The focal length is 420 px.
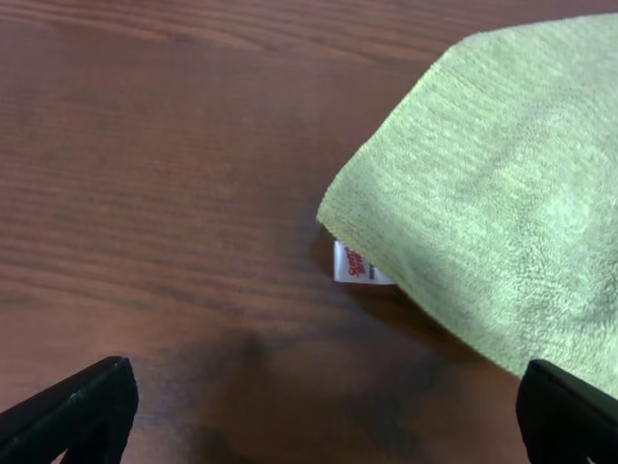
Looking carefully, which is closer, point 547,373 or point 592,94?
point 547,373

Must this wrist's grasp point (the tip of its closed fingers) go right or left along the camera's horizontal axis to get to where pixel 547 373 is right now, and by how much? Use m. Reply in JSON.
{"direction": "right", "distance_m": 0.047}

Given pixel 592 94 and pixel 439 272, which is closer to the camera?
pixel 439 272

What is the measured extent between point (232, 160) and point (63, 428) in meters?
0.173

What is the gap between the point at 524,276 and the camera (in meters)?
0.198

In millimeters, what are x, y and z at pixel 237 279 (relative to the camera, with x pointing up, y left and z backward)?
(-22, 33, -196)

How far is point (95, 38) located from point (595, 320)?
328mm

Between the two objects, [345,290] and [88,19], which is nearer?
[345,290]

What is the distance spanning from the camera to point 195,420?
16.6 cm

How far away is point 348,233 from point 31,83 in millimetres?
208

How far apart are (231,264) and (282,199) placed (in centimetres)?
4.5

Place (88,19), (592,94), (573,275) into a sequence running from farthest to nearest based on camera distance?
(88,19) > (592,94) > (573,275)

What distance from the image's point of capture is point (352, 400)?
0.173 meters

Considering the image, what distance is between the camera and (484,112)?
0.794 feet

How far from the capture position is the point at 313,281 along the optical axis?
0.649ft

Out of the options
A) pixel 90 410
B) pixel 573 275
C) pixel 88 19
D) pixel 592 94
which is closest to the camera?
pixel 90 410

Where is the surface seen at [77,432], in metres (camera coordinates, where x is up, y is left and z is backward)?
(-0.036, 0.042, -0.076)

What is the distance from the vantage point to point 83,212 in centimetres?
20.9

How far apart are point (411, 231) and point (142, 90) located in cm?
17.8

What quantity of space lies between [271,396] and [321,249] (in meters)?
0.071

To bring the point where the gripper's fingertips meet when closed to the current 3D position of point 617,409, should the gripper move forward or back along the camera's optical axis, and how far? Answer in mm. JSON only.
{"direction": "back", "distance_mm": 27}

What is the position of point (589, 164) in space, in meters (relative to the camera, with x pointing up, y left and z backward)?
(0.038, -0.157, -0.227)

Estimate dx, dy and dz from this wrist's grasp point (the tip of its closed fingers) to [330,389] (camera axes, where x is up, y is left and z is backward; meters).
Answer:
(-0.032, -0.007, -0.079)

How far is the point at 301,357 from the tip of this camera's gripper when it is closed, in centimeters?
8.8

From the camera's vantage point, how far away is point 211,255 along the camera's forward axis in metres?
0.201

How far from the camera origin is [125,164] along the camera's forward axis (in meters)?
0.224

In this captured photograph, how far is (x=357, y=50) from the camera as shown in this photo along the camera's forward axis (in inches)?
11.07
